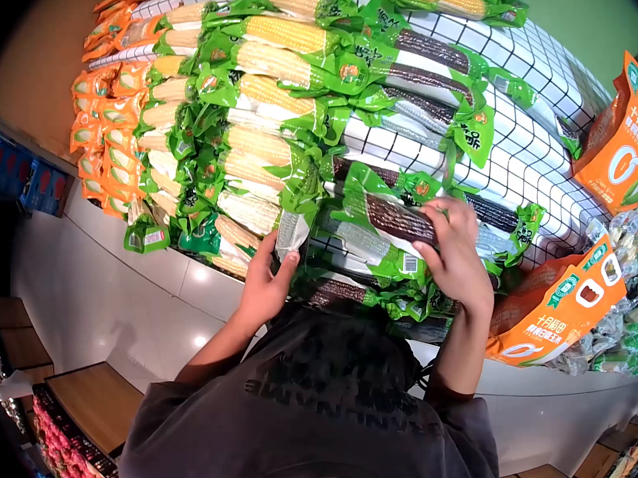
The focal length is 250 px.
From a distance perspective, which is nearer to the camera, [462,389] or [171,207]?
[462,389]

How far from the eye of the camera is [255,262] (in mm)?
348

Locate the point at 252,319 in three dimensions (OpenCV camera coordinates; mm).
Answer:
(-95, 113, 331)

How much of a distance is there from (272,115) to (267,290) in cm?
27.2

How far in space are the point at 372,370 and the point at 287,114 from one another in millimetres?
407

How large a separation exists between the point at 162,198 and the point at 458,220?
597mm

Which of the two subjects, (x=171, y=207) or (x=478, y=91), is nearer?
(x=478, y=91)

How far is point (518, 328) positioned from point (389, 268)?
0.987 ft

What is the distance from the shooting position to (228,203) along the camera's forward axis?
1.550ft

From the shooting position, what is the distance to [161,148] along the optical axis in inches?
16.04

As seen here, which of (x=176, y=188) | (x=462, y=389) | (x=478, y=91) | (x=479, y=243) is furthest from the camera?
(x=176, y=188)

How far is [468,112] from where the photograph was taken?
280 mm

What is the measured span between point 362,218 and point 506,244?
316 mm

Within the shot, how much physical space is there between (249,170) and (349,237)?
0.725 ft

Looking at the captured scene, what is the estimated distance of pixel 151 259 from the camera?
140.4 cm

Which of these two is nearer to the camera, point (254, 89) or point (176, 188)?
point (254, 89)

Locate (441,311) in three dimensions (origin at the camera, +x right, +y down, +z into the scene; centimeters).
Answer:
(24.5, 14.6, 44.5)

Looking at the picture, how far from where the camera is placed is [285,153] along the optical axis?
392 millimetres

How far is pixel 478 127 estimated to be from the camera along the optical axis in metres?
0.295

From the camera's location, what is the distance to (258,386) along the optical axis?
0.712 feet

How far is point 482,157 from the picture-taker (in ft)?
0.993

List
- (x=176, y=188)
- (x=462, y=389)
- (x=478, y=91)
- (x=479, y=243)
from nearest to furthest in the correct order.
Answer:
(x=478, y=91)
(x=462, y=389)
(x=479, y=243)
(x=176, y=188)

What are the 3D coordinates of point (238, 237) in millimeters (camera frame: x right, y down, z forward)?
(-158, -4, 470)
